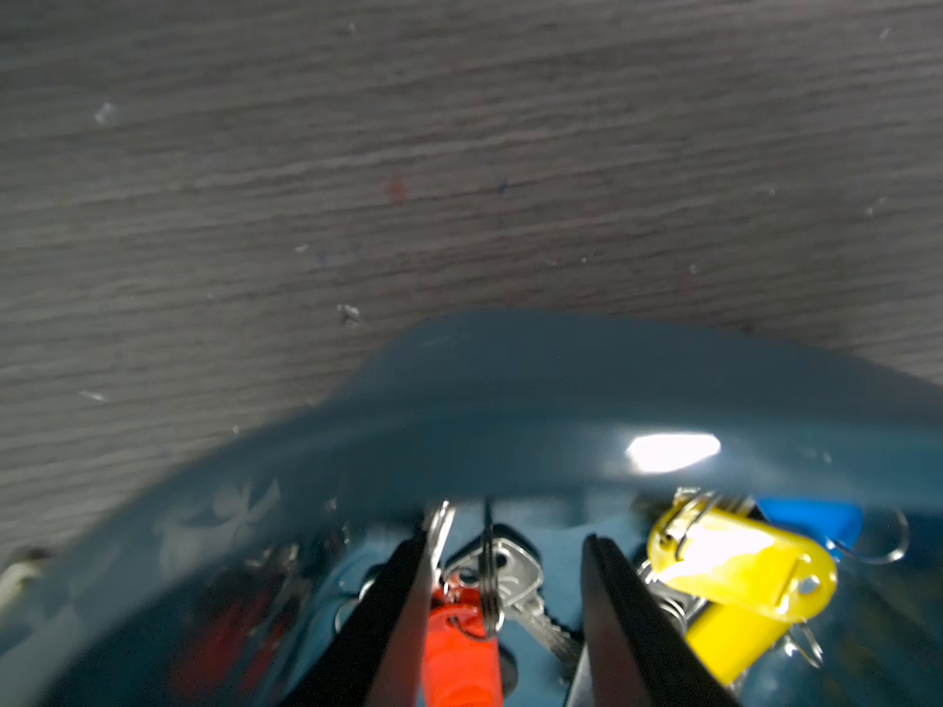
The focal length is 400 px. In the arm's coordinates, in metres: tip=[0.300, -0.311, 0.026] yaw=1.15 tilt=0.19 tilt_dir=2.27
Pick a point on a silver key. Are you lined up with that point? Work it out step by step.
Silver key: pixel (513, 576)
Going straight down, the gripper lands at: (494, 538)
Gap right in the picture: about 0.005 m
Gap up in the picture: about -0.012 m
Picture right, in the arm's axes = (cos(yaw), sin(yaw)) = (cos(1.15), sin(1.15)) = (0.408, 0.913)
Picture up, in the arm's axes = (-sin(yaw), cos(yaw)) = (-0.913, 0.408)
Move = gap right * picture right + gap up * picture up = 0.005 * (0.408, 0.913) + (-0.012) * (-0.913, 0.408) = (0.013, 0.000) m
New position = tip + move = (0.300, -0.311) + (0.013, 0.000) = (0.313, -0.311) m
Length of the move = sqrt(0.013^2 + 0.000^2) = 0.013 m
Lined up (within 0.02 m)? 0.013 < 0.02, so yes
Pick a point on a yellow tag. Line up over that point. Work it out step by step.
Yellow tag: pixel (736, 570)
Going straight down, the gripper lands at: (494, 538)
Gap right in the picture: about 0.058 m
Gap up in the picture: about -0.002 m
Picture right, in the arm's axes = (cos(yaw), sin(yaw)) = (cos(1.15), sin(1.15)) = (0.408, 0.913)
Picture up, in the arm's axes = (-sin(yaw), cos(yaw)) = (-0.913, 0.408)
Move = gap right * picture right + gap up * picture up = 0.058 * (0.408, 0.913) + (-0.002) * (-0.913, 0.408) = (0.025, 0.052) m
New position = tip + move = (0.300, -0.311) + (0.025, 0.052) = (0.325, -0.259) m
Length of the move = sqrt(0.025^2 + 0.052^2) = 0.058 m
Lined up already (within 0.02 m)? 0.058 >= 0.02, so no
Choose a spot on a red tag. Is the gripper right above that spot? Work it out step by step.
Red tag: pixel (461, 647)
Going straight down, the gripper lands at: (494, 538)
Gap right in the picture: about -0.010 m
Gap up in the picture: about -0.027 m
Picture right, in the arm's axes = (cos(yaw), sin(yaw)) = (cos(1.15), sin(1.15)) = (0.408, 0.913)
Picture up, in the arm's axes = (-sin(yaw), cos(yaw)) = (-0.913, 0.408)
Move = gap right * picture right + gap up * picture up = -0.010 * (0.408, 0.913) + (-0.027) * (-0.913, 0.408) = (0.021, -0.020) m
New position = tip + move = (0.300, -0.311) + (0.021, -0.020) = (0.321, -0.331) m
Length of the move = sqrt(0.021^2 + (-0.020)^2) = 0.029 m
Lined up (within 0.02 m)? 0.029 >= 0.02, so no
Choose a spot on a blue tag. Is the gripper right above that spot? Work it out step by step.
Blue tag: pixel (810, 521)
Going straight down, the gripper lands at: (494, 538)
Gap right in the picture: about 0.077 m
Gap up in the picture: about 0.008 m
Picture right, in the arm's axes = (cos(yaw), sin(yaw)) = (cos(1.15), sin(1.15)) = (0.408, 0.913)
Picture up, in the arm's axes = (-sin(yaw), cos(yaw)) = (-0.913, 0.408)
Move = gap right * picture right + gap up * picture up = 0.077 * (0.408, 0.913) + 0.008 * (-0.913, 0.408) = (0.024, 0.074) m
New position = tip + move = (0.300, -0.311) + (0.024, 0.074) = (0.324, -0.237) m
Length of the move = sqrt(0.024^2 + 0.074^2) = 0.078 m
Lined up (within 0.02 m)? 0.078 >= 0.02, so no
